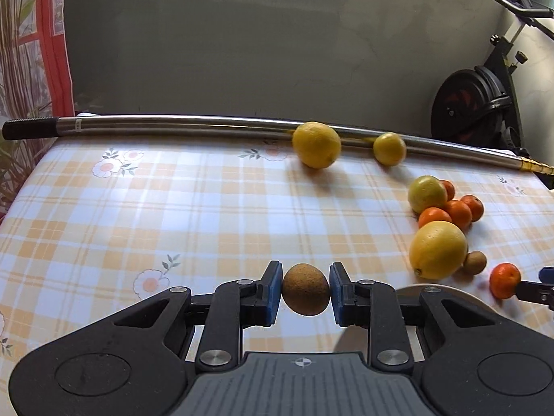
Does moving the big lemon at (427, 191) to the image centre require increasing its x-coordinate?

no

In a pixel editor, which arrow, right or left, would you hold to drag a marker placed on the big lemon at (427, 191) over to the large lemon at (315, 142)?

left

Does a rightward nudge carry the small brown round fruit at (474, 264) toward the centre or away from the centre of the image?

away from the centre

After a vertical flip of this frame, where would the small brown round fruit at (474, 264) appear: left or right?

right

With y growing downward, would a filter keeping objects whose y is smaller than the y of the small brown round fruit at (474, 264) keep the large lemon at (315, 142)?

yes

